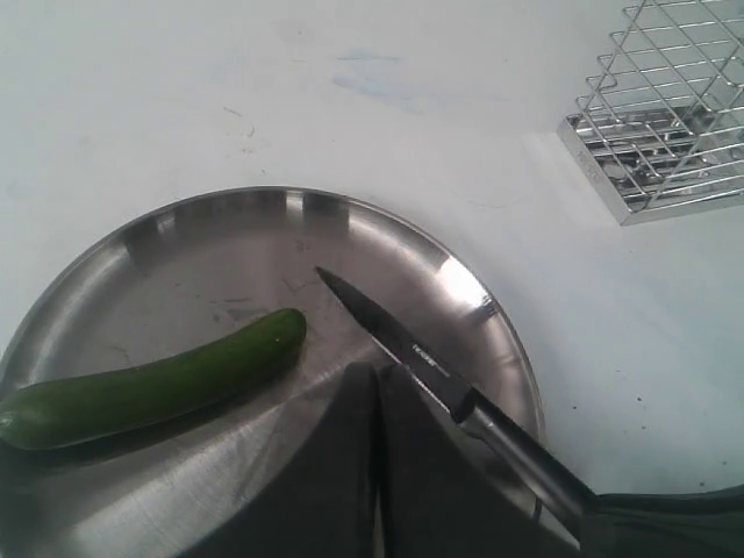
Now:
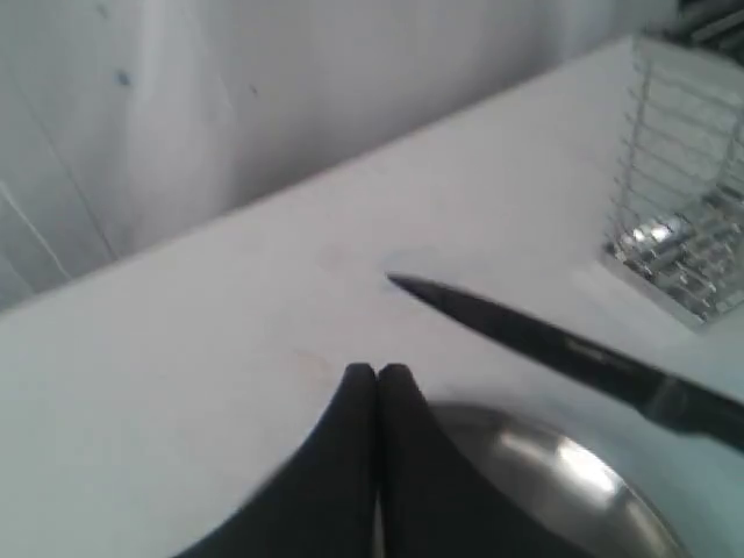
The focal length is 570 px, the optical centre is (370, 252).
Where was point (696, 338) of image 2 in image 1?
[615, 228]
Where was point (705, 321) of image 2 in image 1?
[631, 214]
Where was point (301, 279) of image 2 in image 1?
[251, 47]
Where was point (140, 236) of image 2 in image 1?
out of view
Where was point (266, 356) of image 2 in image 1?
[188, 102]
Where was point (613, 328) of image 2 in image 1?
[543, 195]
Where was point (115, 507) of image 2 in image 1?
out of view
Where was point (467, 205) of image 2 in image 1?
[449, 43]
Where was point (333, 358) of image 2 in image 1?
[258, 128]
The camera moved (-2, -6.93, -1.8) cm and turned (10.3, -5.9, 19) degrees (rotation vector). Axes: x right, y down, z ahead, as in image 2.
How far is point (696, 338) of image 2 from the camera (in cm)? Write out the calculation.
Match in image 1: (615, 228)
Lens distortion: small
Without the rotation = (615, 228) rotated by (-10.3, 5.9, -19) degrees = (680, 238)
Disparity in y = 238 - 338 = -100 px
Pixels from centre = 238 - 252 = -14 px
Depth = (focal length × move down - pixels from centre × move ahead) / disparity = (570 × (-6.93) - (-14) × (-1.8)) / (-100) = (-3950.1 - 25.2) / (-100) = -3975.3 / (-100) = 39.8 cm
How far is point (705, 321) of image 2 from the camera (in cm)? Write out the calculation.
Match in image 1: (631, 214)
Lens distortion: small
Without the rotation = (631, 214) rotated by (-10.3, 5.9, -19) degrees = (691, 219)
Disparity in y = 219 - 321 = -102 px
Pixels from centre = 219 - 252 = -33 px
Depth = (focal length × move down - pixels from centre × move ahead) / disparity = (570 × (-6.93) - (-33) × (-1.8)) / (-102) = (-3950.1 - 59.4) / (-102) = -4009.5 / (-102) = 39.3 cm
